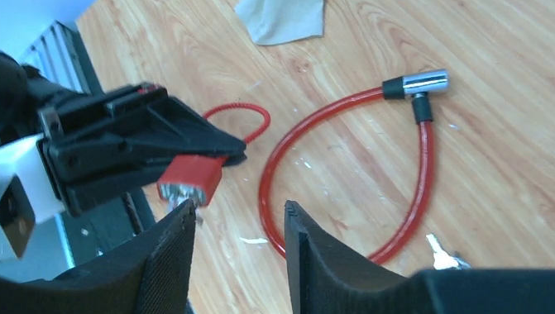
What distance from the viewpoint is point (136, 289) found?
7.3 centimetres

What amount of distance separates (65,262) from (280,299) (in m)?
0.347

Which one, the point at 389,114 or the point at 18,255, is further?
the point at 389,114

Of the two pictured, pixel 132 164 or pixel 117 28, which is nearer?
pixel 132 164

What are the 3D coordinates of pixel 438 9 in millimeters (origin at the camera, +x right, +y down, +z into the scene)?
(174, -160, 396)

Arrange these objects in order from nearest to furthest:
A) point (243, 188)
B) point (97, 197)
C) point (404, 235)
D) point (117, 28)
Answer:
point (97, 197) → point (404, 235) → point (243, 188) → point (117, 28)

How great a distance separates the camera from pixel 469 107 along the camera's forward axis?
0.359 meters

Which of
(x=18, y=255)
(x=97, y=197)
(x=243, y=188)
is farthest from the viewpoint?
(x=243, y=188)

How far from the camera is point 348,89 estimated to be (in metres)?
0.412

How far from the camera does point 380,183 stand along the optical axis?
373 millimetres

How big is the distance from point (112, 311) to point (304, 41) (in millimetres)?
430

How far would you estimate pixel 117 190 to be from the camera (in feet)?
0.804

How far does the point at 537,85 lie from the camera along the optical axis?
1.121 feet

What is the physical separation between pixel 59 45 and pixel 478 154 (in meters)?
0.719

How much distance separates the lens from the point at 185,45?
530 mm

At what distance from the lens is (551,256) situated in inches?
12.07

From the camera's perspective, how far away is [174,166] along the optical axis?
0.748ft

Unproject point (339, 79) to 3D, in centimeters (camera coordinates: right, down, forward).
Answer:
(7.1, -9.0, 41.9)

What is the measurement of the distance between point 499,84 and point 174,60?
1.365 ft

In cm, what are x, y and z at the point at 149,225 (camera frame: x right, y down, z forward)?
(-17.8, 9.5, 48.2)

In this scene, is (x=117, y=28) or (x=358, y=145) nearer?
(x=358, y=145)

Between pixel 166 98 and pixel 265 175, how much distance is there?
17.1cm

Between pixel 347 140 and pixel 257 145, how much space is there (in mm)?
110
